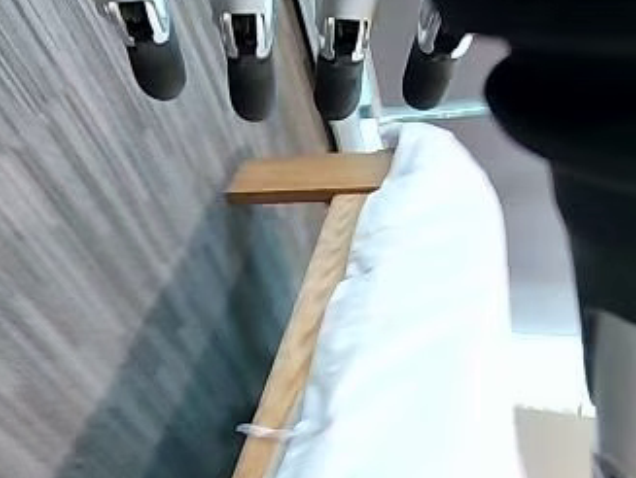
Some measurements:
* **the surface at 487,32 camera distance (cm):** 7
* **nearer of the surface at 294,123 and the surface at 368,436:** surface at 368,436
* **Distance (the surface at 368,436, the surface at 220,191) (cm):** 61
* **direct distance the surface at 487,32–the surface at 294,123 (cm):** 144
* **distance from camera to the surface at 230,286 (cm):** 127
